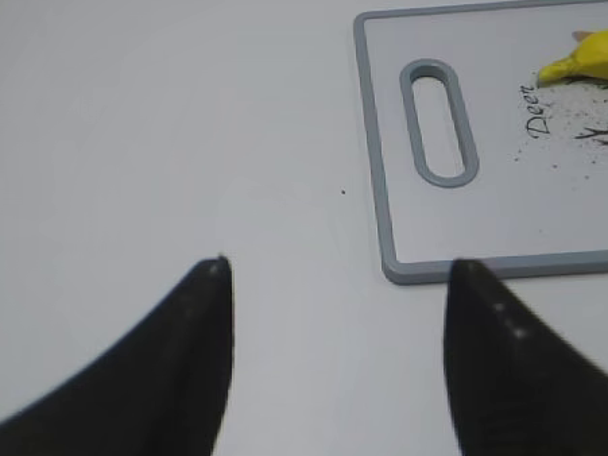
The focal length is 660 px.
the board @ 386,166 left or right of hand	Right
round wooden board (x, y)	Not in view
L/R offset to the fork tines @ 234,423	Not in the image
